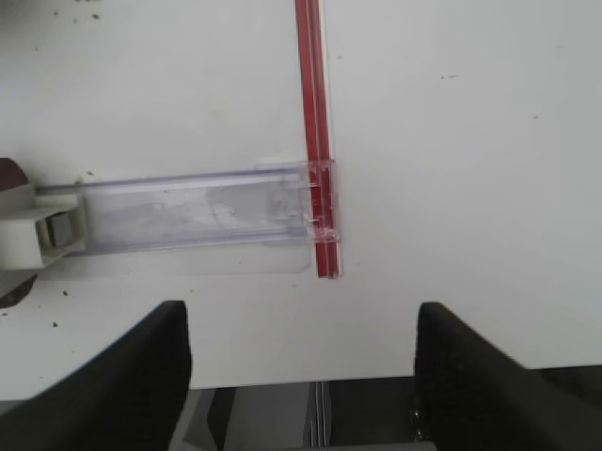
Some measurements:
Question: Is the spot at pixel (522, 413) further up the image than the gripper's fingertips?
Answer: no

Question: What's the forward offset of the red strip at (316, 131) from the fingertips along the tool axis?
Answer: 107mm

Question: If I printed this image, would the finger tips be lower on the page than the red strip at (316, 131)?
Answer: yes

